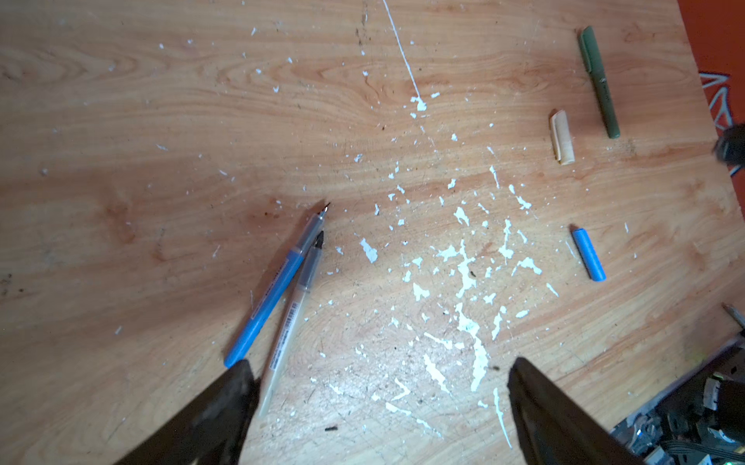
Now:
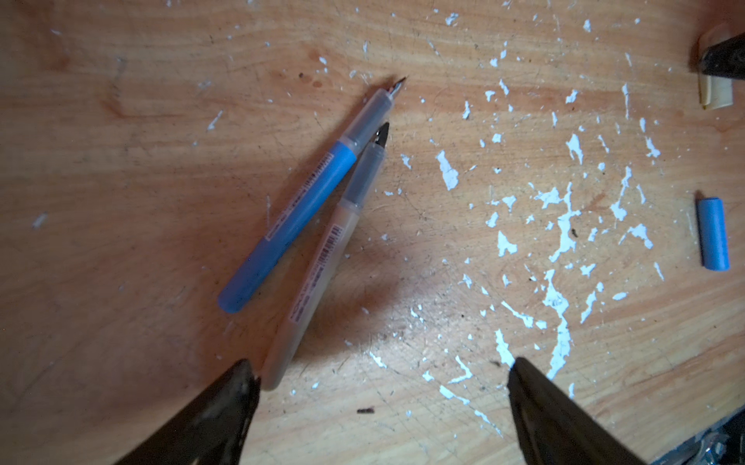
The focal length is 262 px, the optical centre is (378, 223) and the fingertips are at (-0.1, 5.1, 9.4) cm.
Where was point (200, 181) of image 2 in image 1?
[209, 289]
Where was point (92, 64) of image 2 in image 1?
[147, 235]
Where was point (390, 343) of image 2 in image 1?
[343, 376]
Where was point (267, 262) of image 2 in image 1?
[253, 333]
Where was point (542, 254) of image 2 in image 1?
[450, 293]
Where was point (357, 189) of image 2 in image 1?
[306, 277]
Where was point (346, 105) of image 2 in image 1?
[295, 224]
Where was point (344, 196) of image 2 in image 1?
[298, 282]
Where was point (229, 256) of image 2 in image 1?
[229, 332]
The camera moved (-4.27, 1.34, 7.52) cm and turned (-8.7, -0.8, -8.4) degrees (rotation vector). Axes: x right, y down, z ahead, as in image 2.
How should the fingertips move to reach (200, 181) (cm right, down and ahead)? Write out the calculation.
In image 1: (209, 289)
Lens distortion: small, but non-square pixels can throw off triangulation
Depth by eye ≈ 10.6 cm
Right of the camera = (x − centre x) × depth ÷ focal length = (200 − 378) × 10.6 ÷ 262 = -7.2 cm
Down from the camera = (y − centre y) × depth ÷ focal length = (181 − 223) × 10.6 ÷ 262 = -1.7 cm
From the fingertips = (right, down, depth) − fingertips = (-7.2, -1.7, 10.6) − (-0.1, 5.1, 9.4) = (-7.1, -6.8, 1.2) cm
Would the fingertips close on that exact spot? no
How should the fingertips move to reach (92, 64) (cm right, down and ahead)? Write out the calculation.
In image 1: (147, 235)
Lens distortion: small, but non-square pixels can throw off triangulation
Depth by eye ≈ 9.4 cm
Right of the camera ≈ -10.3 cm
Down from the camera ≈ -5.3 cm
From the fingertips = (right, down, depth) − fingertips = (-10.3, -5.3, 9.4) − (-0.1, 5.1, 9.4) = (-10.2, -10.4, 0.0) cm
Would the fingertips close on that exact spot? no
